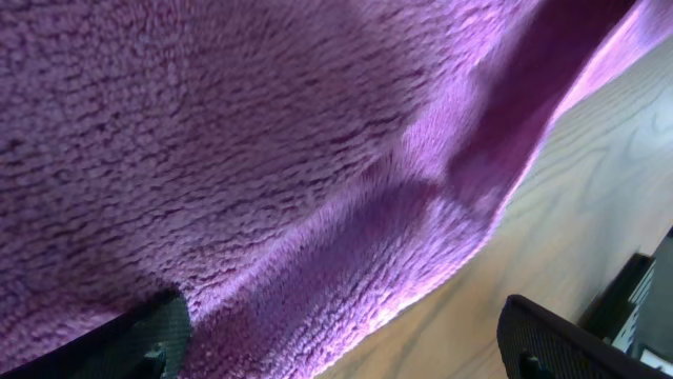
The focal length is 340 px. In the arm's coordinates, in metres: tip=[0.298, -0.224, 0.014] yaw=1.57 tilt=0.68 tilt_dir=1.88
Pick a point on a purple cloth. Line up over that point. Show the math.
Purple cloth: at (267, 151)
Where the gripper would land: (289, 273)
Error right in the picture ≈ -0.005 m
Error up in the picture ≈ 0.042 m
Picture right, in the arm's axes = (cos(yaw), sin(yaw)) = (cos(1.57), sin(1.57)) = (0.001, 1.000)
Picture up, in the arm's axes = (-sin(yaw), cos(yaw)) = (-1.000, 0.001)
Move = error right × picture right + error up × picture up = -0.005 × (0.001, 1.000) + 0.042 × (-1.000, 0.001) = (-0.042, -0.005) m
Target = tip + move = (0.298, -0.224) + (-0.042, -0.005) = (0.256, -0.229) m
Distance to move = √((-0.042)² + (-0.005)²) = 0.042 m
Lined up already (within 0.02 m)? 0.042 ≥ 0.02, so no
